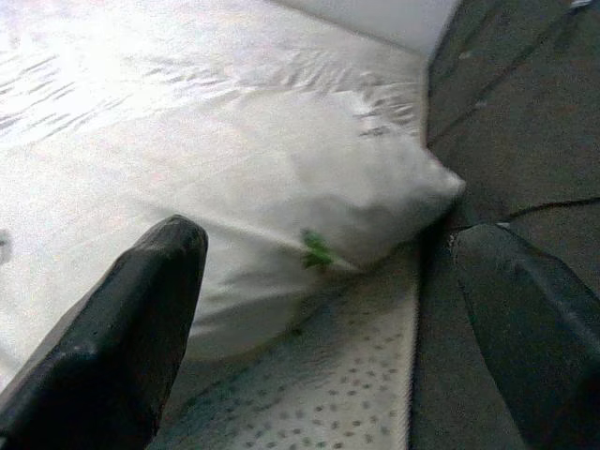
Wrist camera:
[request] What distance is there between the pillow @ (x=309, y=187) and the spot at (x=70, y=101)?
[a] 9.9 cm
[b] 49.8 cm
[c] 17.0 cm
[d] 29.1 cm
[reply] b
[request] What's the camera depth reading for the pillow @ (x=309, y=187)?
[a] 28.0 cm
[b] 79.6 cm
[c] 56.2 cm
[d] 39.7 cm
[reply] d
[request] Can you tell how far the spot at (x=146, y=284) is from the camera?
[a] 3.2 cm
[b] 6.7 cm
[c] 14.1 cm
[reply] b
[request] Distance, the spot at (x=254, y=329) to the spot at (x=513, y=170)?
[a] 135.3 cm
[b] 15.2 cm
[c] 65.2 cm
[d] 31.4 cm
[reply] d
